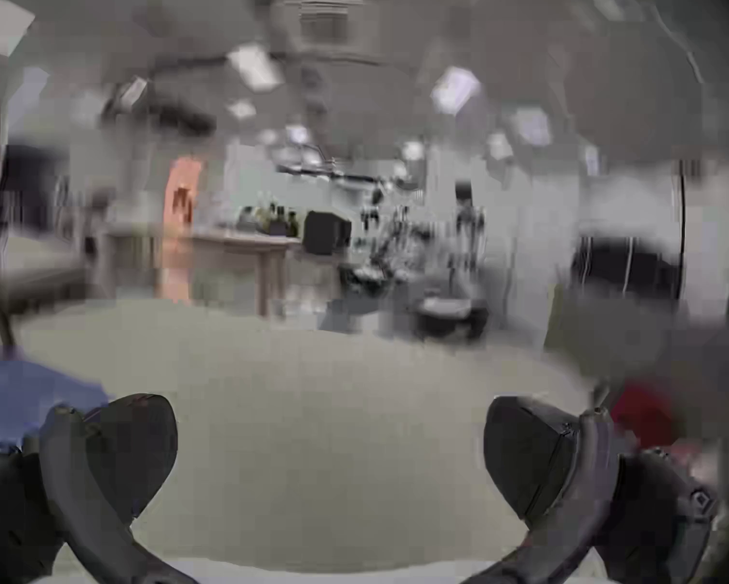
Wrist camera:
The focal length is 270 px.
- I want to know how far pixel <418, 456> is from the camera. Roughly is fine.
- Approximately 45 centimetres.
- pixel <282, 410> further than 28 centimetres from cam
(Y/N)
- Y.
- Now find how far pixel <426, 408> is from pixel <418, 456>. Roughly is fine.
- The distance is about 16 centimetres.
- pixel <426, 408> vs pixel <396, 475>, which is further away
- Farther: pixel <426, 408>
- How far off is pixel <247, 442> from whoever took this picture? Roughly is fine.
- Estimated at 46 centimetres.
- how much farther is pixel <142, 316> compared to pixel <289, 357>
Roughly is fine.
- By about 21 centimetres.
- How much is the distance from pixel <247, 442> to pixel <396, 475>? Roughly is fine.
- Just about 29 centimetres.
